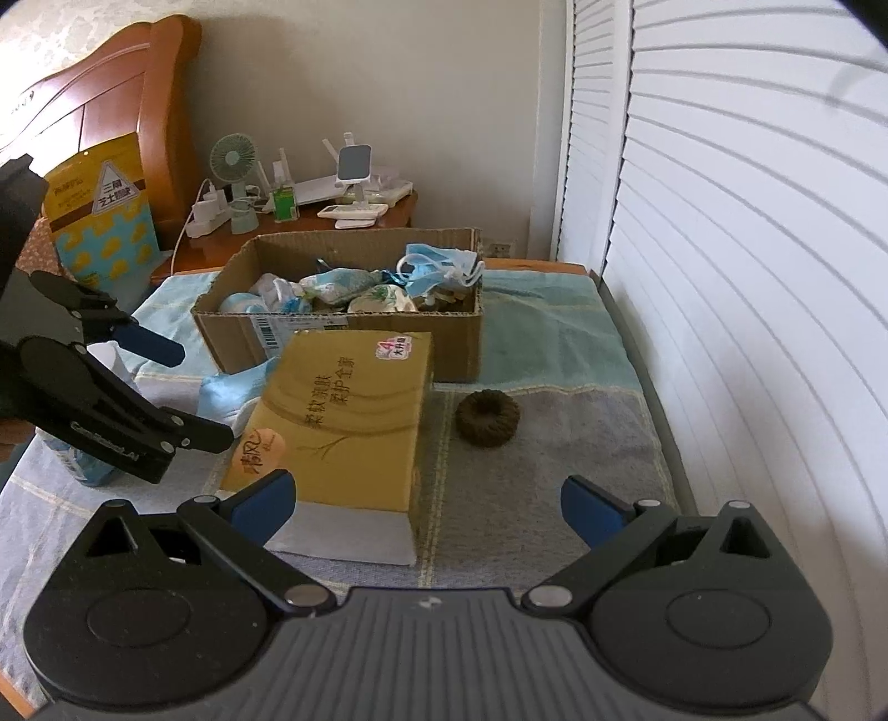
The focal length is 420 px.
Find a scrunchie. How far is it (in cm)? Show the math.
Position in the image: (488, 417)
Edge pixels: (454, 419), (520, 419)
Size in pixels = 520 - 454 = 66 px
Real size ≈ 4.3 cm
Distance = focal length × real size / size in pixels = 420 × 4.3 / 66 = 27.4 cm
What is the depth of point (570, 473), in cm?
23.9
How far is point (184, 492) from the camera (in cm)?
24.3
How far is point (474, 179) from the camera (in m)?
0.89
